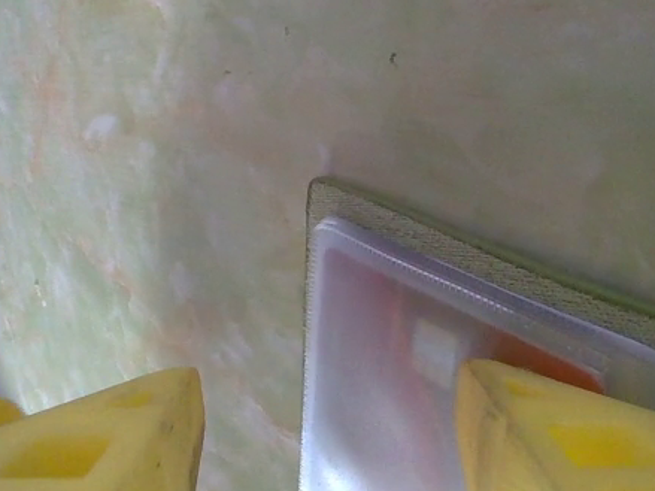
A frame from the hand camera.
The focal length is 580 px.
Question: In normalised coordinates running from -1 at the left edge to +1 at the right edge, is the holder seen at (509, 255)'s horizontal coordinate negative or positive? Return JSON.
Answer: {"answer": "positive"}

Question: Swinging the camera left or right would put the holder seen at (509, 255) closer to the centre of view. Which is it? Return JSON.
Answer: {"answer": "right"}

